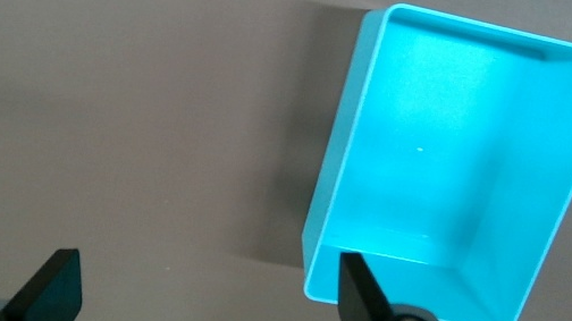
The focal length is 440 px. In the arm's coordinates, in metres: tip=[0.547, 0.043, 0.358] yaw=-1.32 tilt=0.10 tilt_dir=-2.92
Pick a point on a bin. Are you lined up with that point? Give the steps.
Bin: pixel (339, 155)
Spot straight below the gripper: (231, 85)
Offset right in the picture ≈ 0.112 m
Offset up in the picture ≈ -0.061 m
Picture right, in the arm's axes = (cos(yaw), sin(yaw)) = (cos(-1.32), sin(-1.32)) = (0.248, -0.969)
Picture up, in the arm's axes = (-sin(yaw), cos(yaw)) = (0.969, 0.248)
Move = offset right × picture right + offset up × picture up = 0.112 × (0.248, -0.969) + (-0.061) × (0.969, 0.248) = (-0.031, -0.124) m
New position = tip + move = (0.547, 0.043) + (-0.031, -0.124) = (0.516, -0.081) m
Distance to move = √((-0.031)² + (-0.124)²) = 0.128 m
Lined up (within 0.02 m)? 0.128 ≥ 0.02, so no
